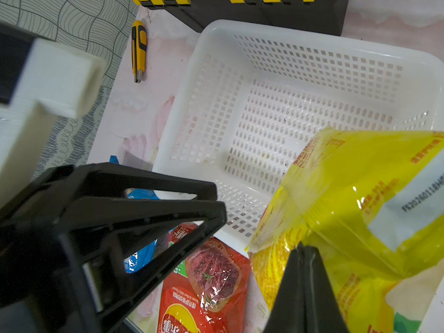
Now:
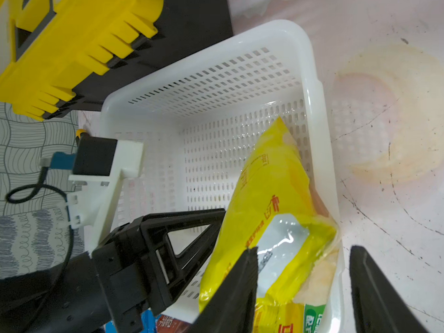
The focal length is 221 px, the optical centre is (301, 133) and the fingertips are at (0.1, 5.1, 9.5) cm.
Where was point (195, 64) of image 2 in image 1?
[329, 44]
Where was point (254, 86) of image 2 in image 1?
[355, 84]
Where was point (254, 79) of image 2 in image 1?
[361, 80]
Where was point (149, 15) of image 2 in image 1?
out of view
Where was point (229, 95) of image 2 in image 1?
[326, 78]
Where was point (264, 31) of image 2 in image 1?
[413, 55]
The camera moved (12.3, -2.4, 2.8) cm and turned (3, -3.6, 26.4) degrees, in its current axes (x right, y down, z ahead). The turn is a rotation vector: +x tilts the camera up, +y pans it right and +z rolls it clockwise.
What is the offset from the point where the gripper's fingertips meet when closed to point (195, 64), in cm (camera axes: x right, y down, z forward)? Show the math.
In image 1: (329, 44)
Lens distortion: small
With the camera's turn undone = (329, 44) rotated by (-3, 3.6, -26.4) degrees = (303, 50)
Parallax in x = 303 − 195 = 108 px
Pixels from centre = 303 − 301 = 2 px
Depth = (focal length × move right − pixels from centre × move ahead) ÷ parallax = (221 × 12.3 − 2 × 2.8) ÷ 108 = (2718.3 − 5.6) ÷ 108 = 2712.7 ÷ 108 = 25.1 cm
Right of the camera ≈ -12.1 cm
Down from the camera ≈ -7.4 cm
Offset = (right, down, depth) − fingertips = (-12.1, -7.4, 25.1) − (0.1, 5.1, 9.5) = (-12.2, -12.5, 15.6) cm
Would the fingertips close on that exact spot? no
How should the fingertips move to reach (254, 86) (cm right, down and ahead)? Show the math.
In image 1: (355, 84)
Lens distortion: small
With the camera's turn undone = (355, 84) rotated by (-3, 3.6, -26.4) degrees = (344, 73)
Parallax in x = 344 − 254 = 90 px
Pixels from centre = 344 − 301 = 43 px
Depth = (focal length × move right − pixels from centre × move ahead) ÷ parallax = (221 × 12.3 − 43 × 2.8) ÷ 90 = (2718.3 − 120.4) ÷ 90 = 2597.9 ÷ 90 = 28.9 cm
Right of the camera ≈ -6.1 cm
Down from the camera ≈ -5.8 cm
Offset = (right, down, depth) − fingertips = (-6.1, -5.8, 28.9) − (0.1, 5.1, 9.5) = (-6.2, -10.9, 19.4) cm
Would the fingertips close on that exact spot? no
